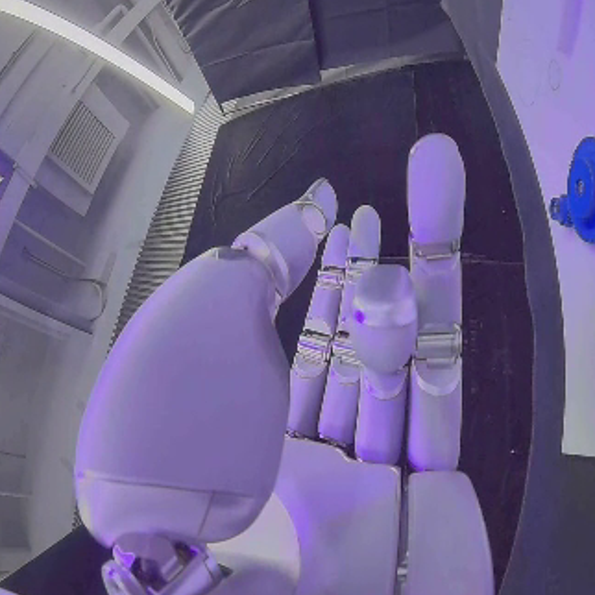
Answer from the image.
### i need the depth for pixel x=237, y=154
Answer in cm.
116.6 cm.

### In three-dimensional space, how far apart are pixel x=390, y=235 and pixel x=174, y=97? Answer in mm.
Roughly 1749 mm in a straight line.

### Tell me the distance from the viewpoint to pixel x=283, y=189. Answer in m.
Maybe 0.966 m.

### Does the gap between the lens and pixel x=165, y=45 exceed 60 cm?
yep

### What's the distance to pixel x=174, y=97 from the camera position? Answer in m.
It's 1.489 m away.

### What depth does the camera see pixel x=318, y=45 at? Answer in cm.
It's roughly 92.9 cm from the lens.

